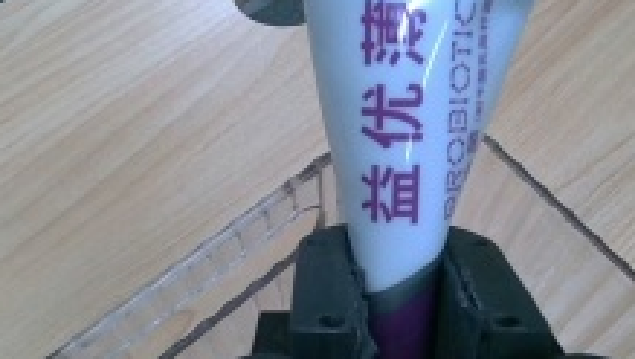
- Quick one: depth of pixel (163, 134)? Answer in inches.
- I'd say 10.3 inches.
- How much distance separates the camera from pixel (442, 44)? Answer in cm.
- Somewhere near 7.7 centimeters.
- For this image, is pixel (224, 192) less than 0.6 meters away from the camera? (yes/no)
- Yes
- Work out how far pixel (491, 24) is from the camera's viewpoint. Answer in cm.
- Close to 7.9 centimeters.
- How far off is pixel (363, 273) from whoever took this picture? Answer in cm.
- Somewhere near 9.0 centimeters.
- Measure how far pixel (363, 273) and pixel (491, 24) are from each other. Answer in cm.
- It's about 3.7 centimeters.
